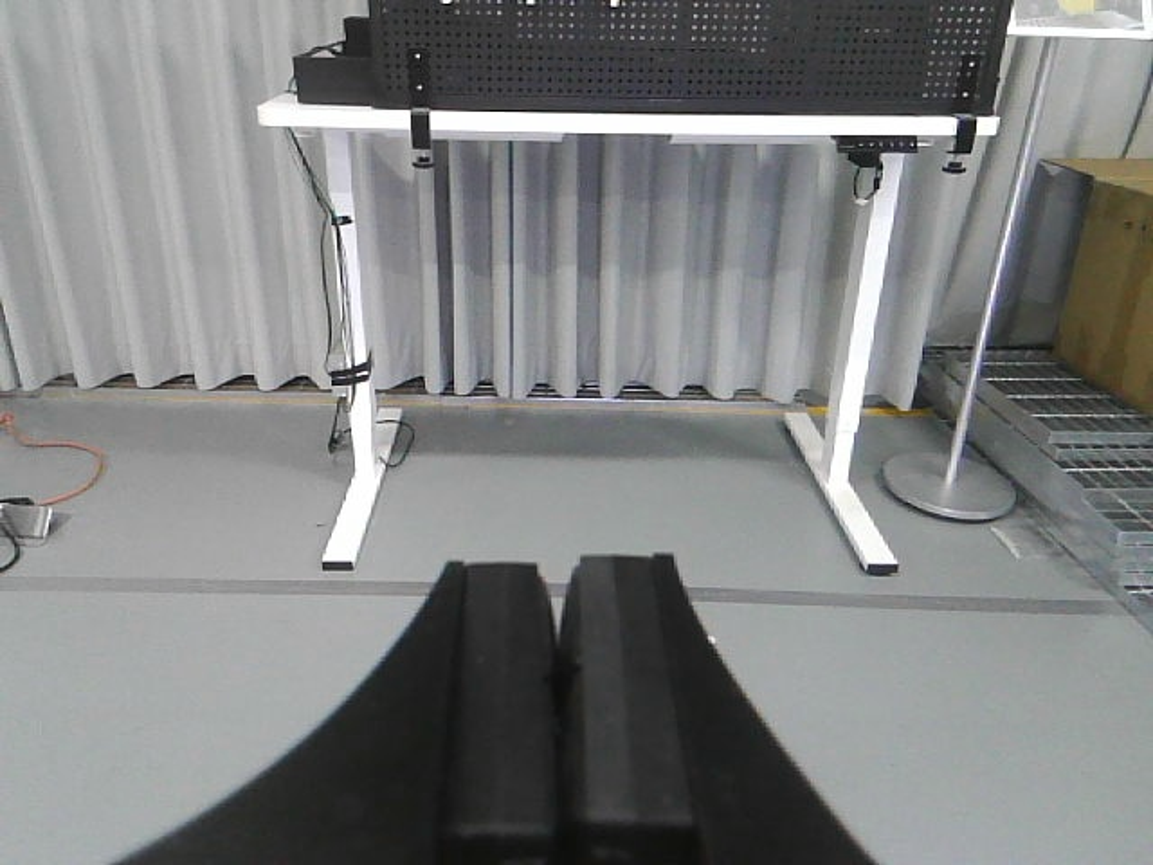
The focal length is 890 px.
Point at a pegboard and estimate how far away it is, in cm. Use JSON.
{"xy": [501, 54], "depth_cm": 138.6}
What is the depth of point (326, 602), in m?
1.588
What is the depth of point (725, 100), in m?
1.427
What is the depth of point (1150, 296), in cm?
188.6
